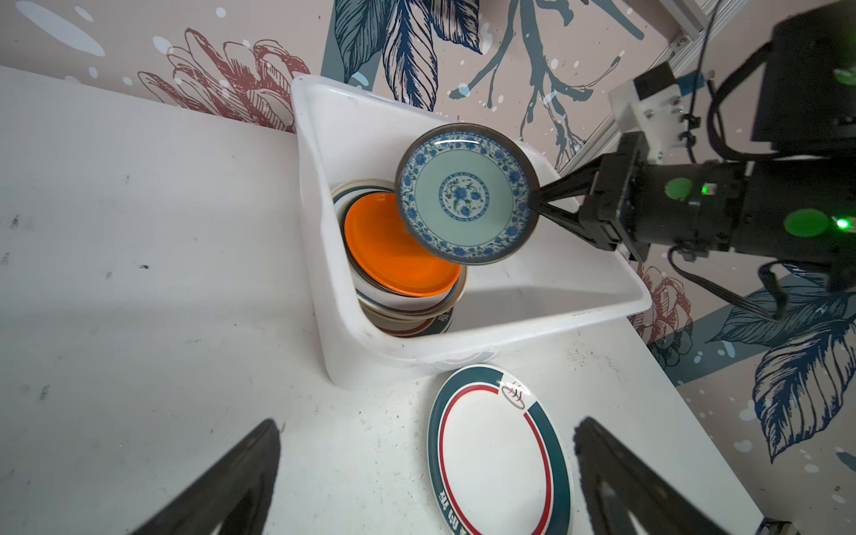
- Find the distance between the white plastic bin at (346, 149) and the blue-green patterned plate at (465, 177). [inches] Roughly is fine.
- 7 in.
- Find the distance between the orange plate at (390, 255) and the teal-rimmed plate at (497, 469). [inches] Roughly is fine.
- 10 in.
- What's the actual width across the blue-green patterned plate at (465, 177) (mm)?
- 140 mm.
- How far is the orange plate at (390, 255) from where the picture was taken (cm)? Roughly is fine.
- 35 cm.
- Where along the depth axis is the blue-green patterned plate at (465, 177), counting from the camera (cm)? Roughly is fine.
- 32 cm.
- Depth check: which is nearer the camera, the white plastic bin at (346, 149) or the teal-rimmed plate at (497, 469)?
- The teal-rimmed plate.
